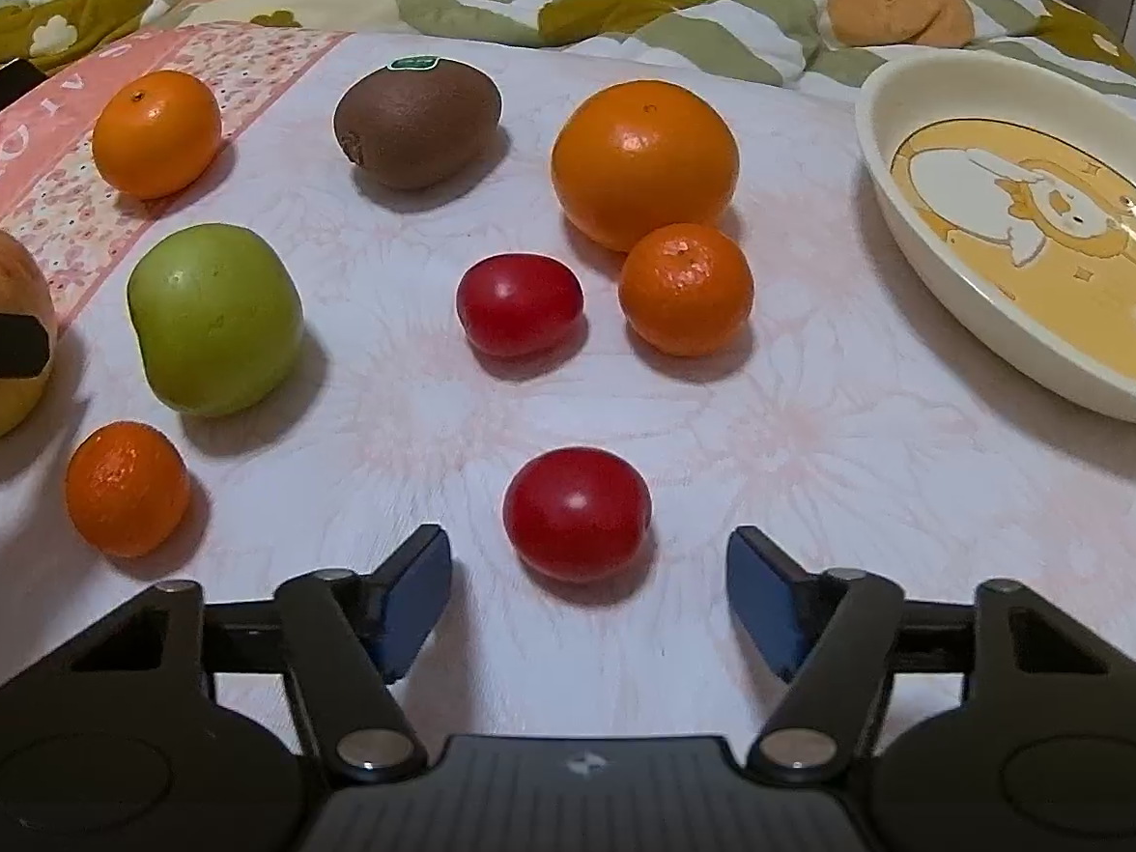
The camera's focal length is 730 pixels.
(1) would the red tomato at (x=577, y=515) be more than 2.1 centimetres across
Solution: Yes
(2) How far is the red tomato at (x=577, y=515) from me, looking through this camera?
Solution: 15.4 centimetres
